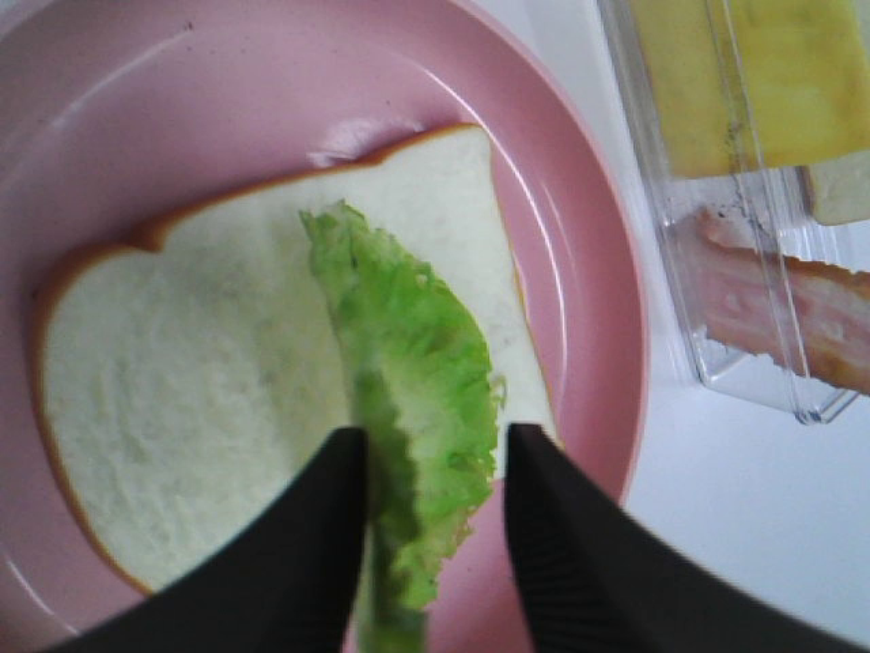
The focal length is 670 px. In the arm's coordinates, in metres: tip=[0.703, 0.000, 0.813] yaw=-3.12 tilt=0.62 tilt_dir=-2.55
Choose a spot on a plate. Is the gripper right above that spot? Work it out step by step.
Plate: at (150, 108)
Where the gripper would land: (313, 414)
Gap right in the picture ~ -0.034 m
Gap up in the picture ~ 0.074 m
Picture right, in the arm's axes = (cos(yaw), sin(yaw)) = (cos(-3.12), sin(-3.12)) = (-1.000, -0.022)
Picture up, in the arm's axes = (-sin(yaw), cos(yaw)) = (0.022, -1.000)
Move = gap right * picture right + gap up * picture up = -0.034 * (-1.000, -0.022) + 0.074 * (0.022, -1.000) = (0.036, -0.073) m
Goal = tip + move = (0.703, 0.000) + (0.036, -0.073) = (0.739, -0.073) m
Length of the move = sqrt(0.036**2 + (-0.073)**2) = 0.081 m
Lined up (within 0.02 m)? 0.081 >= 0.02, so no
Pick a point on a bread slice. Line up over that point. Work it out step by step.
Bread slice: at (188, 384)
Where the gripper would land: (313, 414)
Gap right in the picture ~ -0.029 m
Gap up in the picture ~ 0.009 m
Picture right, in the arm's axes = (cos(yaw), sin(yaw)) = (cos(-3.12), sin(-3.12)) = (-1.000, -0.022)
Picture up, in the arm's axes = (-sin(yaw), cos(yaw)) = (0.022, -1.000)
Move = gap right * picture right + gap up * picture up = -0.029 * (-1.000, -0.022) + 0.009 * (0.022, -1.000) = (0.029, -0.008) m
Goal = tip + move = (0.703, 0.000) + (0.029, -0.008) = (0.732, -0.008) m
Length of the move = sqrt(0.029**2 + (-0.008)**2) = 0.030 m
Lined up before the move (within 0.02 m)? 0.030 >= 0.02, so no
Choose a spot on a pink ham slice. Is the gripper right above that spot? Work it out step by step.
Pink ham slice: at (829, 293)
Where the gripper would land: (313, 414)
Gap right in the picture ~ 0.164 m
Gap up in the picture ~ 0.030 m
Picture right, in the arm's axes = (cos(yaw), sin(yaw)) = (cos(-3.12), sin(-3.12)) = (-1.000, -0.022)
Picture up, in the arm's axes = (-sin(yaw), cos(yaw)) = (0.022, -1.000)
Move = gap right * picture right + gap up * picture up = 0.164 * (-1.000, -0.022) + 0.030 * (0.022, -1.000) = (-0.163, -0.034) m
Goal = tip + move = (0.703, 0.000) + (-0.163, -0.034) = (0.540, -0.034) m
Length of the move = sqrt((-0.163)**2 + (-0.034)**2) = 0.167 m
Lined up (within 0.02 m)? 0.167 >= 0.02, so no
